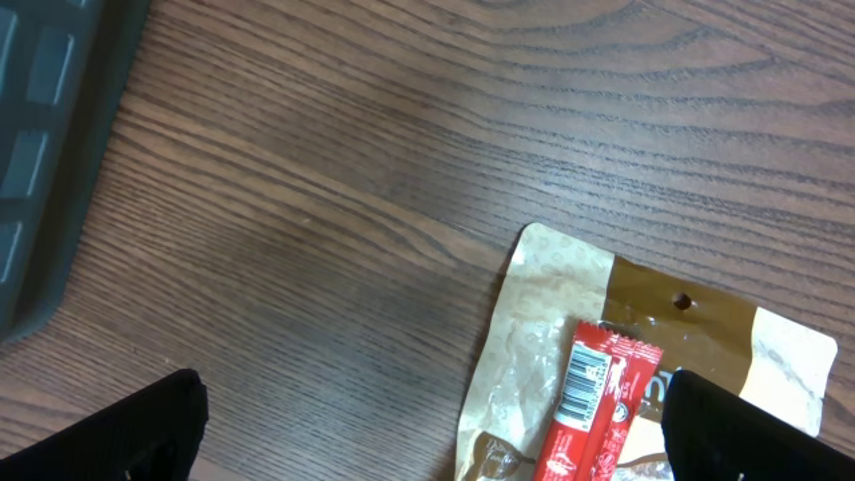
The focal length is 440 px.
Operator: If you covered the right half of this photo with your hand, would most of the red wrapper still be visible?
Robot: No
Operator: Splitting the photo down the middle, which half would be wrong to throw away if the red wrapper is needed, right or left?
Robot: Right
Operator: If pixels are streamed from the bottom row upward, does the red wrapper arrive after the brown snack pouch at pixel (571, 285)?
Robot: No
